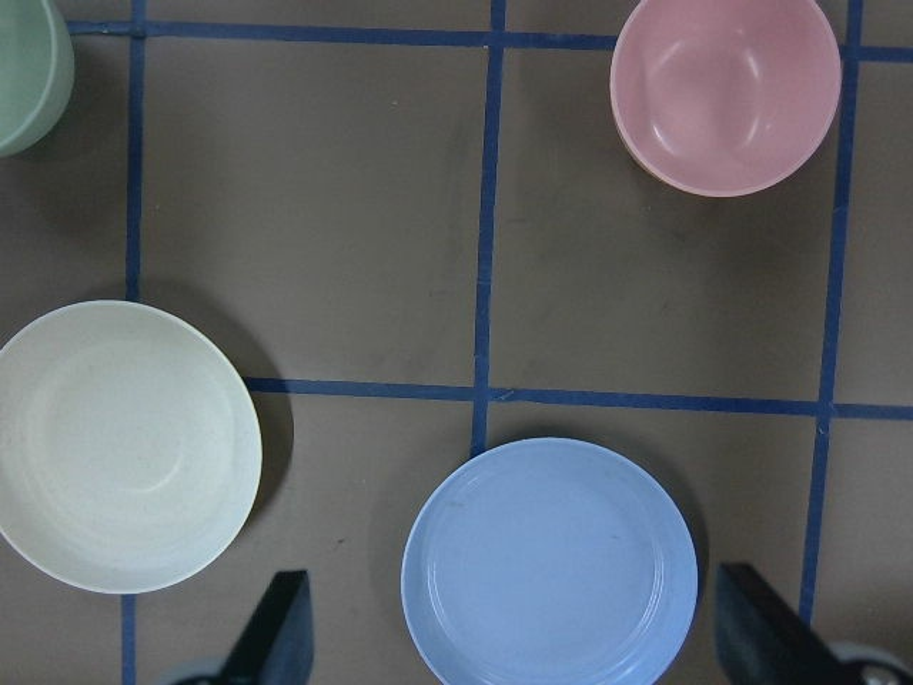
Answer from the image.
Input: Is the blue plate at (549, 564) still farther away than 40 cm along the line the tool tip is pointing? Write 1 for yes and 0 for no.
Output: 0
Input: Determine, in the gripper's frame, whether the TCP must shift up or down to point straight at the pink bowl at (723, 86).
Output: up
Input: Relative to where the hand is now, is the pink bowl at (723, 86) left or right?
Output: right
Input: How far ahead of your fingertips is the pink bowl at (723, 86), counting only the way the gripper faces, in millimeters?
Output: 291 mm
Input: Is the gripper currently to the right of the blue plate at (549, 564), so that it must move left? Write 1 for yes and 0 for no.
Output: 0
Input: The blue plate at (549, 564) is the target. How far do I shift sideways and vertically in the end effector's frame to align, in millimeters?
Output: 51 mm to the right / 127 mm down
